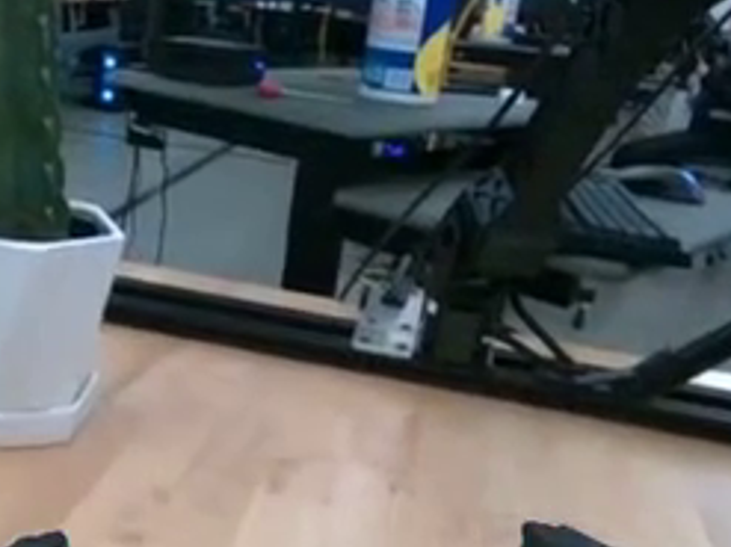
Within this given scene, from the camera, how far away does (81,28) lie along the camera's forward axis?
583.3 centimetres

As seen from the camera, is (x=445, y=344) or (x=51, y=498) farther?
(x=445, y=344)

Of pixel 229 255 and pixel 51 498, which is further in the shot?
pixel 229 255

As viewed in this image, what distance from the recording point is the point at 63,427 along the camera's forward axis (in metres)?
0.60

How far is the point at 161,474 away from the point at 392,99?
869 mm

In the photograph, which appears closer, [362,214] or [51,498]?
[51,498]

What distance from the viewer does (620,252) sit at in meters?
1.02

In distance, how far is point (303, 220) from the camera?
3.996 ft

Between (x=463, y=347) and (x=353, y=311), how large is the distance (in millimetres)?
143

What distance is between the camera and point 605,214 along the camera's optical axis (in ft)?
3.56

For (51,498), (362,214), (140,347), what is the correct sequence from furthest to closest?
(362,214), (140,347), (51,498)

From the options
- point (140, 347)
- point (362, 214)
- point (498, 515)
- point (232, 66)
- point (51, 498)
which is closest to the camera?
point (51, 498)

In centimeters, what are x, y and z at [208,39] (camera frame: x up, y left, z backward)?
(31.4, 21.6, -132.2)

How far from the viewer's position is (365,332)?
846mm

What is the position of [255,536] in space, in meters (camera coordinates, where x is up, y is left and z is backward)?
(-0.152, 0.063, -0.540)

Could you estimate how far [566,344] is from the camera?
0.92m

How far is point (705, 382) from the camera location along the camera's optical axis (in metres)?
0.86

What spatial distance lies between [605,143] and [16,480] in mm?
462

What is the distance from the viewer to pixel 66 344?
58.3 cm

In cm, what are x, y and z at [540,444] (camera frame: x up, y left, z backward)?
(-12.8, -12.6, -73.0)

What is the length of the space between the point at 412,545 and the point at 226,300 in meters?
0.38

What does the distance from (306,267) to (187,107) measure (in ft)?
0.88

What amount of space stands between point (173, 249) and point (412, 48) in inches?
76.29
